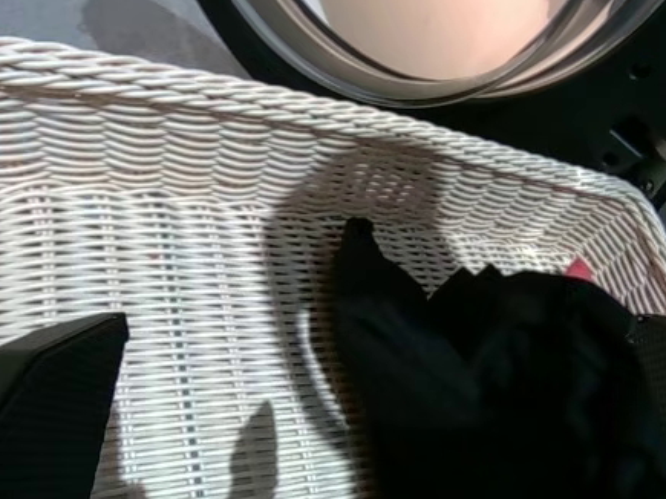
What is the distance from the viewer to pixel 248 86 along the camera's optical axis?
270mm

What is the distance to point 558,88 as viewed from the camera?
1.258 feet

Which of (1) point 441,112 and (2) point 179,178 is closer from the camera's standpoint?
(2) point 179,178

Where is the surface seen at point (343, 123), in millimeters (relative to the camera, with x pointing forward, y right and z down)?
(294, 5, -61)

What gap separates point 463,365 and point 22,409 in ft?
0.675

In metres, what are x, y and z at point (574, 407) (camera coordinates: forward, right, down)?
(0.250, 0.102, 0.067)

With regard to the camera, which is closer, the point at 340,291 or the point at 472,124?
the point at 340,291

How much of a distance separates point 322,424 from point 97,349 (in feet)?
0.588

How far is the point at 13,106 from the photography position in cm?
22.5

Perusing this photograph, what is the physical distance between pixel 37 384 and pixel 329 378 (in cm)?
20.3

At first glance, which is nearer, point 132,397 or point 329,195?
point 132,397

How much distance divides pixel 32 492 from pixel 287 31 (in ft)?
1.206

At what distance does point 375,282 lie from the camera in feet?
0.913

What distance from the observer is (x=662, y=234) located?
404mm

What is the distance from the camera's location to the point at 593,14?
12.68 inches

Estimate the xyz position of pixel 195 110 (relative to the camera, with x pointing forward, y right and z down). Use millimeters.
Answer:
(260, -60, -60)

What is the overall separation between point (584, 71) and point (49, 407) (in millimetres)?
366

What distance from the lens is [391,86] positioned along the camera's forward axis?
15.54 inches

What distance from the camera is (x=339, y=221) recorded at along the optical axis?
33.1 cm

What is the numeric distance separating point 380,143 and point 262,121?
65 millimetres

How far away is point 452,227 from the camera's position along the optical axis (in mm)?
381
